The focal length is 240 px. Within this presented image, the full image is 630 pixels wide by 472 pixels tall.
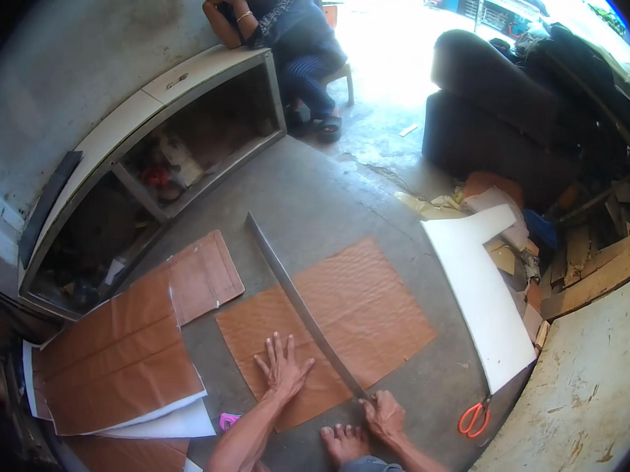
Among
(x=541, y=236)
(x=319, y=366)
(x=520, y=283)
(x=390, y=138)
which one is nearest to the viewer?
(x=319, y=366)

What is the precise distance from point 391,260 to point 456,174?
0.592 m

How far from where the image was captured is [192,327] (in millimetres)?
607

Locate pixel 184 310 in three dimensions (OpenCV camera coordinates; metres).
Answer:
(-0.388, 0.217, 0.614)

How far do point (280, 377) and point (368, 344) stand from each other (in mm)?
234

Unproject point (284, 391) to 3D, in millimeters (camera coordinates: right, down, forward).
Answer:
(-68, 336, 441)

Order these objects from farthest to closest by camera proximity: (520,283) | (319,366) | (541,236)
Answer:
(541,236)
(520,283)
(319,366)

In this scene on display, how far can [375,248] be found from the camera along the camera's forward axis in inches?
27.33

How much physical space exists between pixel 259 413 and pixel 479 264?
0.733 meters

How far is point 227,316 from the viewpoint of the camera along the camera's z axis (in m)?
0.627

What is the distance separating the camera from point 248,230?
29.51 inches

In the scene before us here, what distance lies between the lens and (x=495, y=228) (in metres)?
0.700

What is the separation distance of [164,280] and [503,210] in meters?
1.251

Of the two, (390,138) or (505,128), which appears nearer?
(505,128)

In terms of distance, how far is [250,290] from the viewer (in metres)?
0.660

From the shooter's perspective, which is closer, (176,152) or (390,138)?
(176,152)

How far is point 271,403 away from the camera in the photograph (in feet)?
1.304

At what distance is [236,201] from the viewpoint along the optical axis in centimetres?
80.5

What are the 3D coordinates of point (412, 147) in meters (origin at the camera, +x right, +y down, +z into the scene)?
(0.496, -0.457, 1.105)

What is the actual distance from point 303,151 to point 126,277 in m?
0.834

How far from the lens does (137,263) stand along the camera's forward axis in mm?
706

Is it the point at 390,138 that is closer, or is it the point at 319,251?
the point at 319,251

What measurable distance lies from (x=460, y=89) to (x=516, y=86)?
8.48 inches
